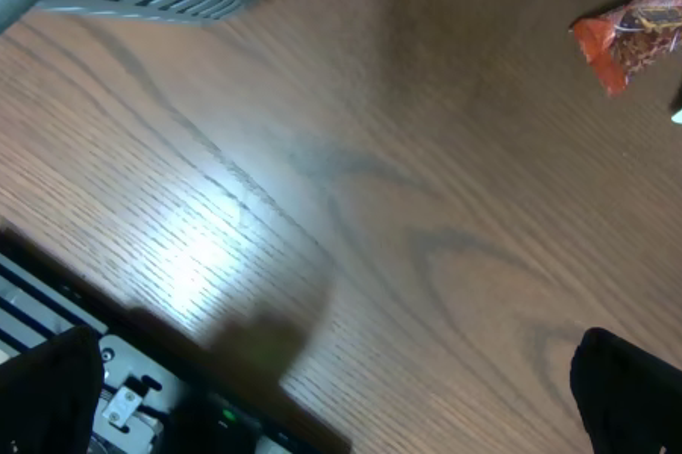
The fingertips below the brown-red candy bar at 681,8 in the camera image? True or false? True.
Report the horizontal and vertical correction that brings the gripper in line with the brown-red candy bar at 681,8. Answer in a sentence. You'd go 21.0 cm right and 3.7 cm up.
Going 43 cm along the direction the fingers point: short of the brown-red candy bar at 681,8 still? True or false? false
